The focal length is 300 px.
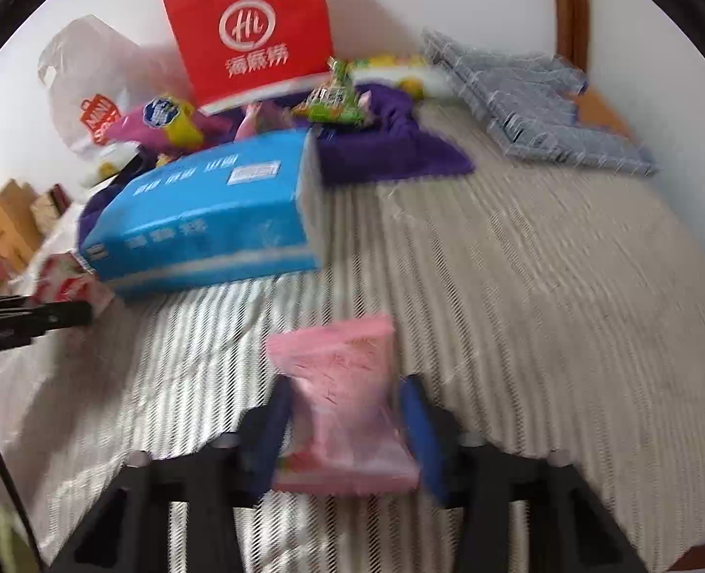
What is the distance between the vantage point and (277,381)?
10.9 centimetres

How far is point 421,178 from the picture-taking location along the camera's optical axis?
22.3cm

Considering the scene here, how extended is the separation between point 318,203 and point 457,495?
16.9cm

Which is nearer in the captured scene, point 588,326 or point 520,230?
point 588,326

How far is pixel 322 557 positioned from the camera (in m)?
0.079

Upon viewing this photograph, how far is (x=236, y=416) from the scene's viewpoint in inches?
4.74

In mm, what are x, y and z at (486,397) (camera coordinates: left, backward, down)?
(-57, -114, 46)

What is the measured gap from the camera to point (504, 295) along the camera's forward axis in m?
0.146

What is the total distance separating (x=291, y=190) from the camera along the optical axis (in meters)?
0.130

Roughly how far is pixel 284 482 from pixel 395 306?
95 mm

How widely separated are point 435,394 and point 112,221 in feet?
0.672

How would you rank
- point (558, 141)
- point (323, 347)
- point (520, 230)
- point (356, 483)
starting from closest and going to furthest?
point (356, 483), point (323, 347), point (520, 230), point (558, 141)

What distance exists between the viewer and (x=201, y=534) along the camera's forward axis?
0.133ft

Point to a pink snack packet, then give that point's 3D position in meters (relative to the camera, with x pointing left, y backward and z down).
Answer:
[347, 407], at (0.002, -0.104, 0.044)

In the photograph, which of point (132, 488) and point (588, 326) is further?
point (588, 326)

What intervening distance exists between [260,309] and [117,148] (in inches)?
18.43

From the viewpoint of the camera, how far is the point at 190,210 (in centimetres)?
13.1

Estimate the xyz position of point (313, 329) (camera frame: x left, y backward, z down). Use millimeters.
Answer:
(16, -123, 18)
